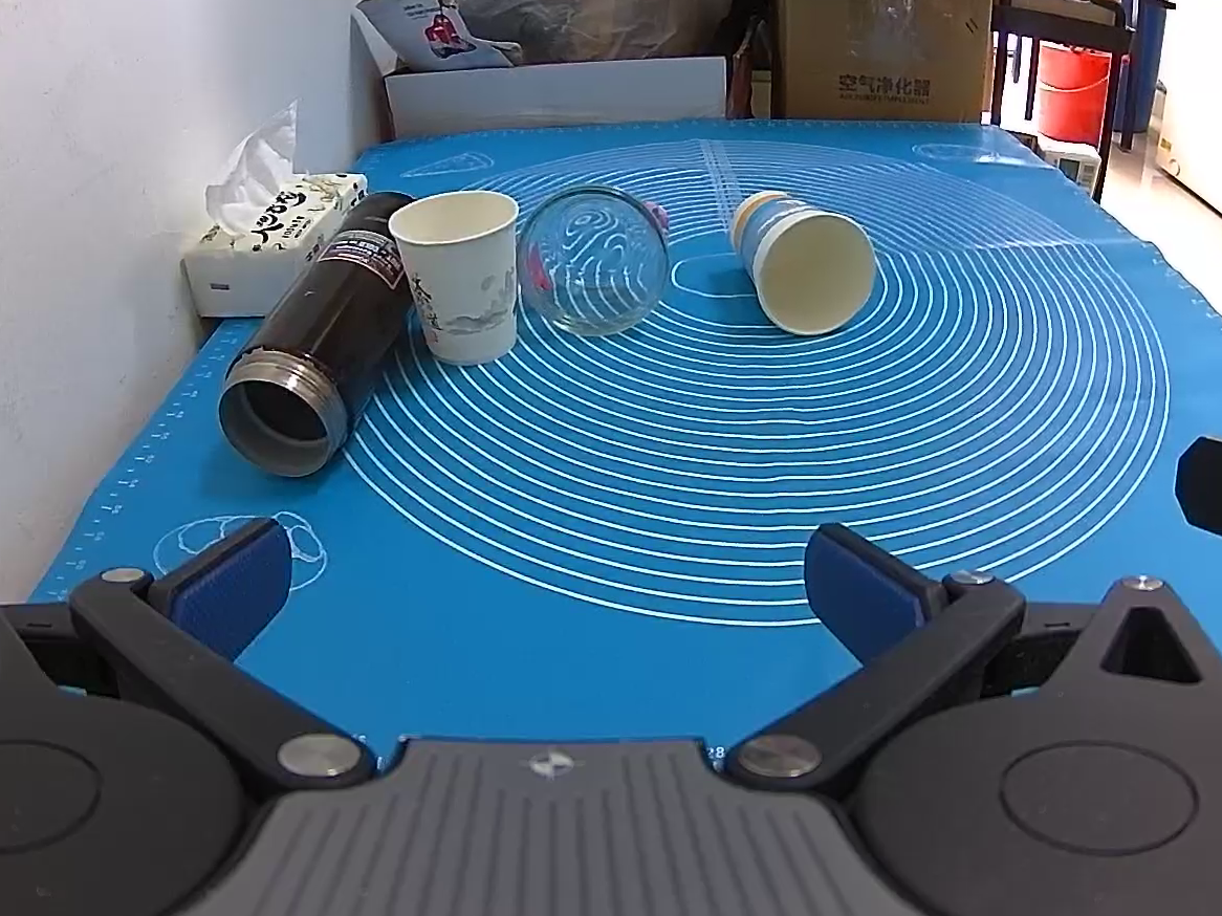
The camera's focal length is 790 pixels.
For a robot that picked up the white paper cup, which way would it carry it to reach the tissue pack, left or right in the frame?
Left.
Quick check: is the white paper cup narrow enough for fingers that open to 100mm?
Yep.
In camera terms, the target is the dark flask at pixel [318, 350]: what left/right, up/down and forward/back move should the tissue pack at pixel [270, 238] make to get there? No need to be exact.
68mm to the right / 66mm down / 119mm back.
